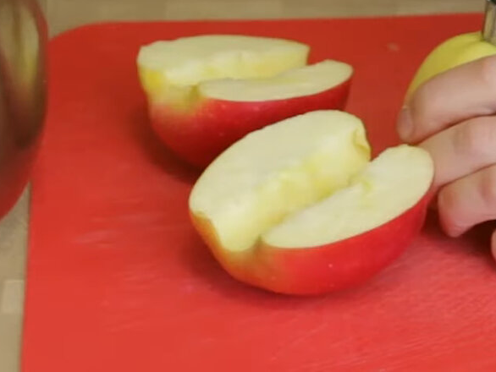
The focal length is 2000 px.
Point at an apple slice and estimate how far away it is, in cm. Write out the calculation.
Location: (311, 204)
Edge pixels: (192, 220), (428, 189)
Apparent span = sqrt((428 - 192)^2 + (220 - 189)^2) = 238 px
Real span ≈ 7.6 cm
Depth = focal length * real span / apparent span = 2000 * 7.6 / 238 = 63.9 cm
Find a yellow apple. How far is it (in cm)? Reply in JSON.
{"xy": [484, 48], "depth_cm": 68.1}
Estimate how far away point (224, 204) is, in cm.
63.9
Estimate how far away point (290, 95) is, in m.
0.683
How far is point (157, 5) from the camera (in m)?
0.822
